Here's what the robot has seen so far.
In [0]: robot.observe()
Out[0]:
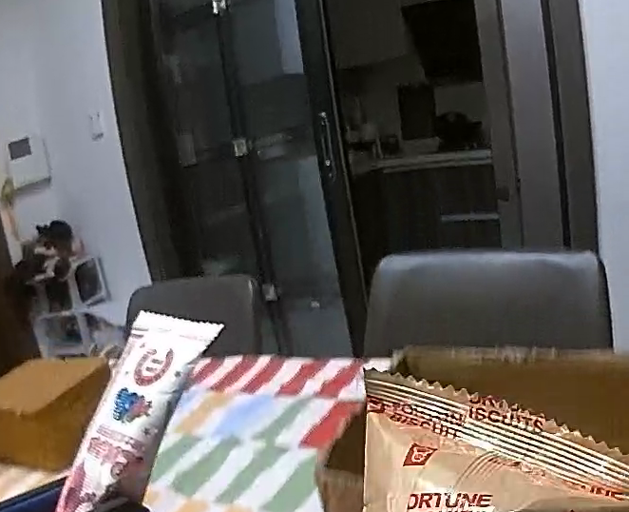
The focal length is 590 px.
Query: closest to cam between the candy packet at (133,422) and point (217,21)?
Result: The candy packet at (133,422)
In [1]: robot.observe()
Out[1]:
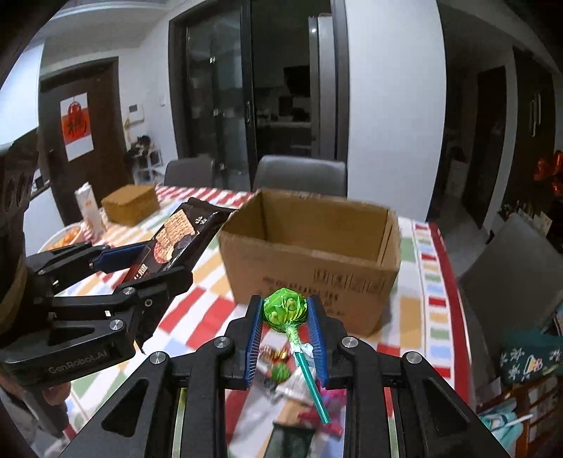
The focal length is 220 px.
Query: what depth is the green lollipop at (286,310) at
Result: Approx. 0.11 m
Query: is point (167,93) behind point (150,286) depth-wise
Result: Yep
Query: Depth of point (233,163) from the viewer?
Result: Approx. 1.78 m
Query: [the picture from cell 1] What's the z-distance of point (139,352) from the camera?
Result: Approx. 0.27 m
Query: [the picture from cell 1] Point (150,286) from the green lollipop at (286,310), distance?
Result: Approx. 0.08 m
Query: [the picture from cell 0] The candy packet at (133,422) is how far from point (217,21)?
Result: Approx. 1.94 m
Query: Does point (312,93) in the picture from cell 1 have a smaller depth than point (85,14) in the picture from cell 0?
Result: Yep
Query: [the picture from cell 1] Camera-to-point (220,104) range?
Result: Approx. 1.49 m
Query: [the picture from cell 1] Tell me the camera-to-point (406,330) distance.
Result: Approx. 0.29 m
